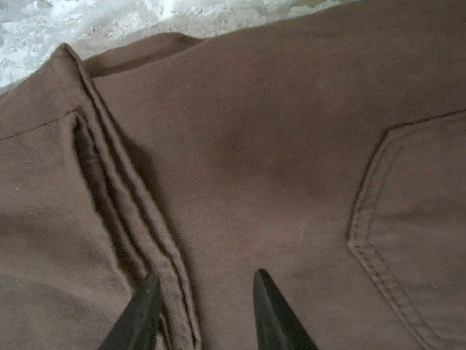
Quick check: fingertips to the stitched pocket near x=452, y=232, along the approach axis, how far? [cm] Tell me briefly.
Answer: Approx. 2.3 cm.
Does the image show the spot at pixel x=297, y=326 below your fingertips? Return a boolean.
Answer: True.
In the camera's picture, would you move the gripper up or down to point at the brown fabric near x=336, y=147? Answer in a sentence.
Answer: It's up.
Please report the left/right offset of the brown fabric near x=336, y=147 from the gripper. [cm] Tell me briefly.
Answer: About 7.1 cm right, I think.
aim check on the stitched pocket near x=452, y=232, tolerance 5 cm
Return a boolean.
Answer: false
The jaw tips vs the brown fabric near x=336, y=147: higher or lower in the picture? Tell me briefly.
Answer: The jaw tips are lower in the picture.
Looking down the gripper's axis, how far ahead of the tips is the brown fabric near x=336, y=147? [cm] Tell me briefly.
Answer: Approx. 4.9 cm.
